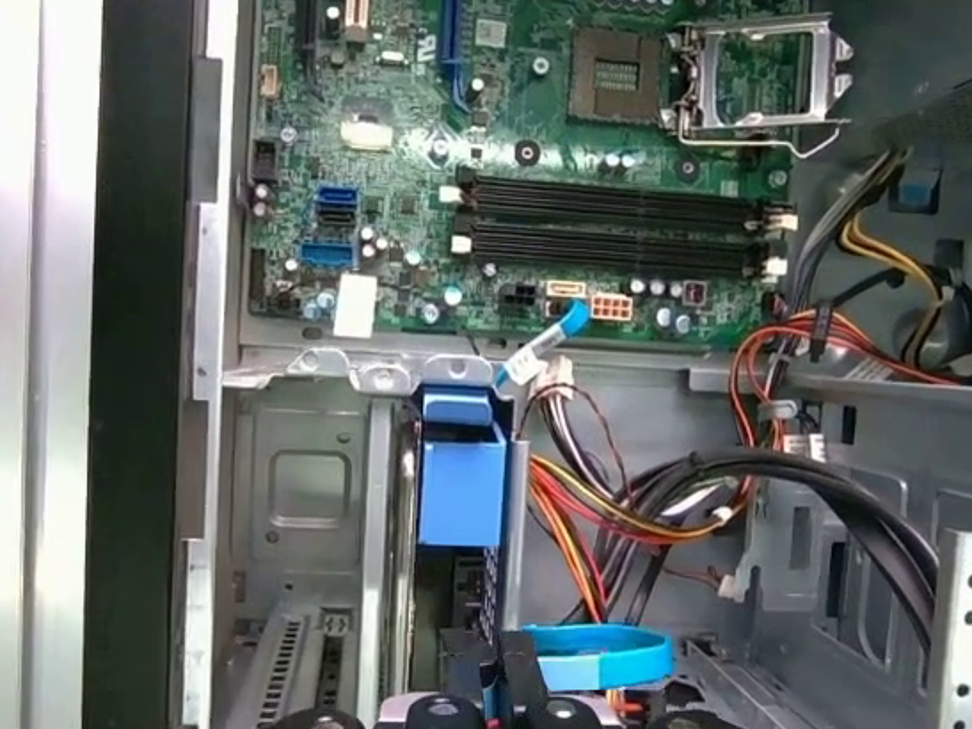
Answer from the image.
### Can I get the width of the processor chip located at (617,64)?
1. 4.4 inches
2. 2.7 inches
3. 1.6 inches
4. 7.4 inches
3

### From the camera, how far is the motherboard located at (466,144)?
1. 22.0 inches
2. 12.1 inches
2

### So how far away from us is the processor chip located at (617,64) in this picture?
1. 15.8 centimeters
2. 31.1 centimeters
2

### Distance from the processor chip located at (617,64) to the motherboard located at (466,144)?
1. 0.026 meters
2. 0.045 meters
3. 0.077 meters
3

